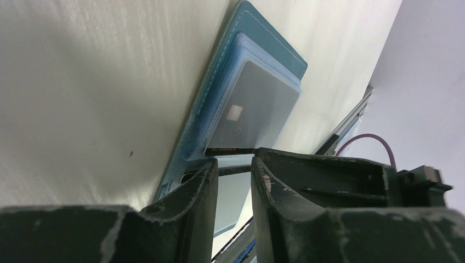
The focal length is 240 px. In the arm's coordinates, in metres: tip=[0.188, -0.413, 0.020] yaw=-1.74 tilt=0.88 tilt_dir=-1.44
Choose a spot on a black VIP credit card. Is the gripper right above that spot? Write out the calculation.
Black VIP credit card: at (262, 101)
Spot straight below the gripper: (227, 158)
Error right in the picture ≈ 0.030 m
Error up in the picture ≈ 0.031 m
Picture right, in the arm's axes = (cos(yaw), sin(yaw)) = (cos(-1.74), sin(-1.74)) = (-0.168, -0.986)
Picture up, in the arm's axes = (-sin(yaw), cos(yaw)) = (0.986, -0.168)
Move = error right × picture right + error up × picture up = 0.030 × (-0.168, -0.986) + 0.031 × (0.986, -0.168) = (0.026, -0.035) m
New position = tip + move = (0.188, -0.413) + (0.026, -0.035) = (0.214, -0.448) m
Distance to move = √(0.026² + (-0.035)²) = 0.044 m
Lined up (within 0.02 m)? 0.044 ≥ 0.02, so no
